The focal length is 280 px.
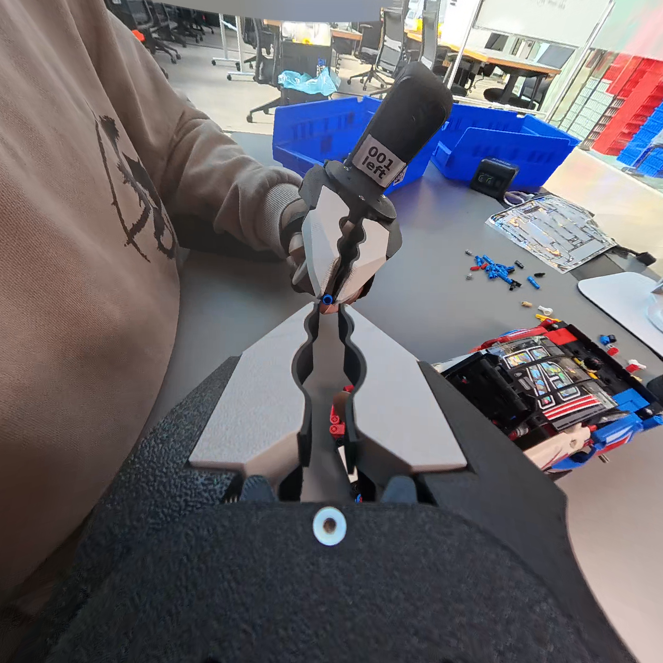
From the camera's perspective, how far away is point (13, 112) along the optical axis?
6.08 inches

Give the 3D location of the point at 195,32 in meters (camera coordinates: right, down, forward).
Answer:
(-2.265, -4.976, 4.637)

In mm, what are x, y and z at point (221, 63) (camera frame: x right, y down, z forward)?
(-1642, -3996, 4141)

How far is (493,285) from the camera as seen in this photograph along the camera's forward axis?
15.71 inches

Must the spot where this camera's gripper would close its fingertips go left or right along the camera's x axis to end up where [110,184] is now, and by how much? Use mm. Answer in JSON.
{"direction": "left", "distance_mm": 175}

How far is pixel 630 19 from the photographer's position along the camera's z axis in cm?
333.4

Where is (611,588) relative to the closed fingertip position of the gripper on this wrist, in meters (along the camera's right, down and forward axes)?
(0.191, 0.190, 0.038)

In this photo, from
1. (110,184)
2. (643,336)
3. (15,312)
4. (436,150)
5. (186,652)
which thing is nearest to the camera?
(186,652)

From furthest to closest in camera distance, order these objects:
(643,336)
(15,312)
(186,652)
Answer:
(643,336), (15,312), (186,652)

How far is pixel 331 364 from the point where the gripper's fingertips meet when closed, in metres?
0.14

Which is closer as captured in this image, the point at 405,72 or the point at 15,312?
the point at 15,312

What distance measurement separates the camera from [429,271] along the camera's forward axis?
15.86 inches

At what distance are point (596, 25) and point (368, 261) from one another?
3.58m

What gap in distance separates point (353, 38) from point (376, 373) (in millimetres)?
3174

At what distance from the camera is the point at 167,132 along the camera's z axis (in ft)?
1.05

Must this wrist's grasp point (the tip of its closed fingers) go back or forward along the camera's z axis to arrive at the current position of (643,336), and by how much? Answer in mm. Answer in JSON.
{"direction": "forward", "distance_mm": 208}

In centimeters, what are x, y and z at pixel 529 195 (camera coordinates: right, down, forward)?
(41.9, -28.7, 58.9)

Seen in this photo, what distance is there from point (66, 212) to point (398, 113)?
0.24 m

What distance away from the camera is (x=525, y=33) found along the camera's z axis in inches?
84.81

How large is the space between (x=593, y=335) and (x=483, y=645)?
44.9 centimetres

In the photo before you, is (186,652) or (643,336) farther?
(643,336)

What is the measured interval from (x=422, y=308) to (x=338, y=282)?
0.22m

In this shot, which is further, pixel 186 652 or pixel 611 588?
pixel 611 588

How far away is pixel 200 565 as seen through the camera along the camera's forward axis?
45 mm

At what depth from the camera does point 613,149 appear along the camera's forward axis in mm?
3773

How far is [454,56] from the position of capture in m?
3.06

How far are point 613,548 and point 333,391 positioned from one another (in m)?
0.24
